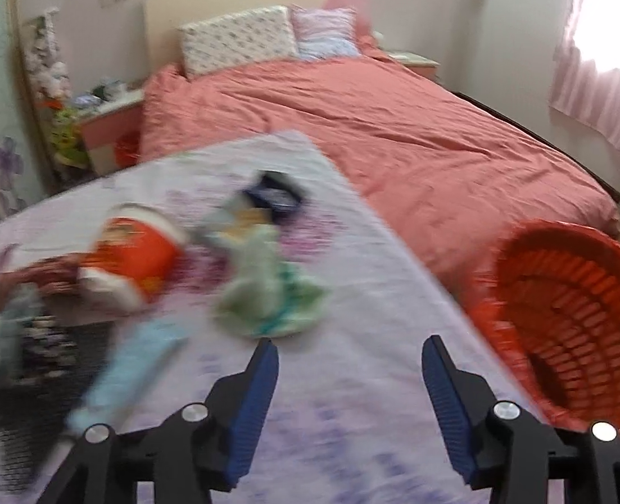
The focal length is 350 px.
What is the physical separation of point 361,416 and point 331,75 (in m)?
1.72

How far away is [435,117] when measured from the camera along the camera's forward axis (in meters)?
1.19

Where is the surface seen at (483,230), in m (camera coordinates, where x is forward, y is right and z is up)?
(0.679, 0.373, 0.050)

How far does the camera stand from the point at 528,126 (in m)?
2.19

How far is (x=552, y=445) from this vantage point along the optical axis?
0.06 metres

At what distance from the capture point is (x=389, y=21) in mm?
2118

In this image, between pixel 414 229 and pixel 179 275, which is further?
pixel 414 229

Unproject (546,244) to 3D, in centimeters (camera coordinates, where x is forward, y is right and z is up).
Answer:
(32.6, 26.7, 1.1)

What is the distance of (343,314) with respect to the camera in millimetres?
234

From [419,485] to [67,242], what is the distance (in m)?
0.38

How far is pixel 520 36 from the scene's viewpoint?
1.92 m

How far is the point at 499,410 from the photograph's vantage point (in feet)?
0.22

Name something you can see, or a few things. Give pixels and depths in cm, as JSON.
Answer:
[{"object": "red paper cup", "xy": [134, 257], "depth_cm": 23.7}, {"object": "light blue packet", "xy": [129, 375], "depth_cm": 19.9}, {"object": "red trash basket", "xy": [601, 313], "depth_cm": 31.5}, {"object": "bed", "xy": [410, 138], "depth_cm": 104.1}, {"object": "table", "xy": [330, 486], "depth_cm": 15.1}, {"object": "pale green crumpled cloth", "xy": [268, 295], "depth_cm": 22.8}]

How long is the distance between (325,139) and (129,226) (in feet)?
2.83

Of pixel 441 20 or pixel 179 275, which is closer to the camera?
pixel 179 275

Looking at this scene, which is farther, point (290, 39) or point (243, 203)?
point (290, 39)

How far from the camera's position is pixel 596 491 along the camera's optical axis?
37 millimetres

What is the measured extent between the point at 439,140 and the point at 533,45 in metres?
1.91
